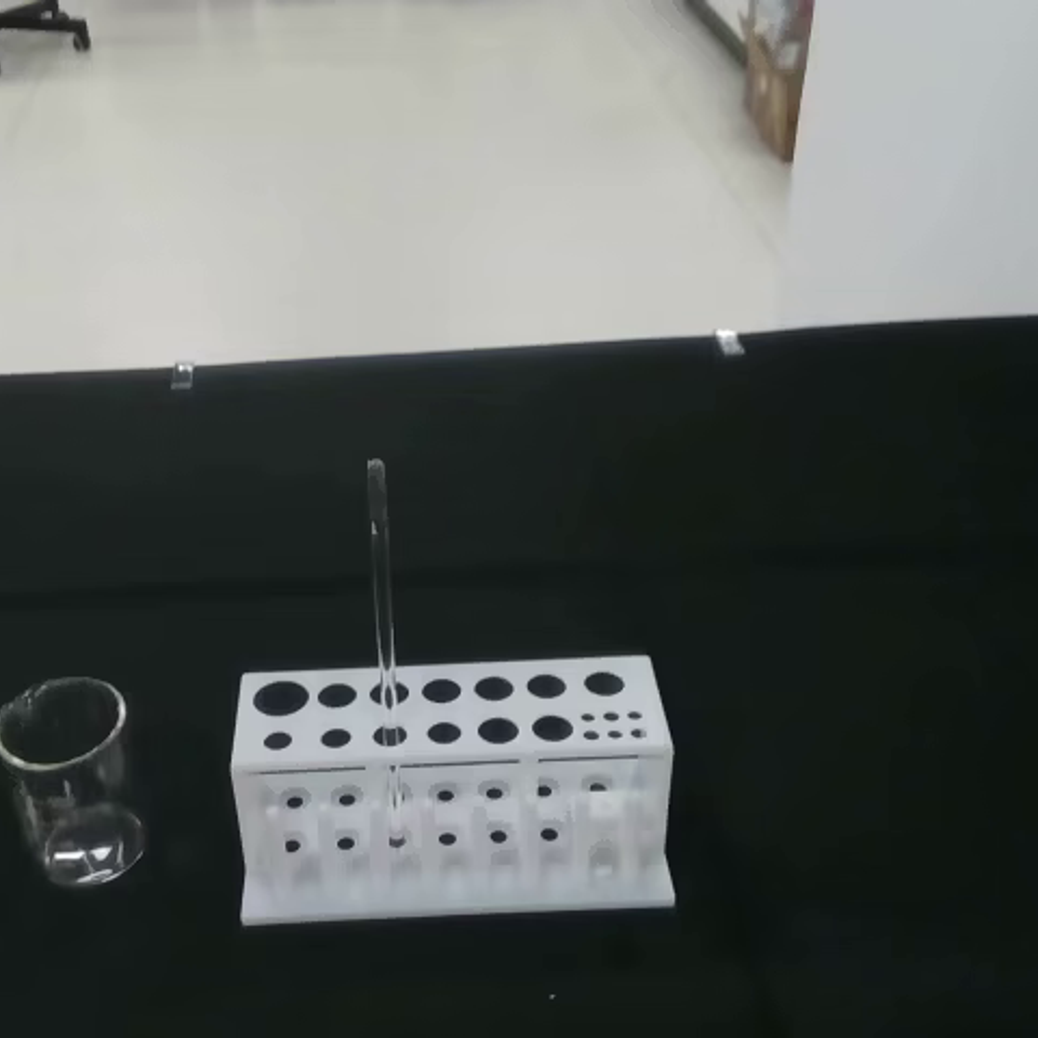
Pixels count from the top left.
Operator: From the image, estimate how long the white plastic test tube rack really is. Use m.
Robot: 0.225 m.
Operator: Does a 0.24 m opening suffice to grasp the white plastic test tube rack across its width? Reply YES or NO.
Robot: YES.
Operator: Estimate the camera's range to the white plastic test tube rack. Use m.
Robot: 0.681 m.
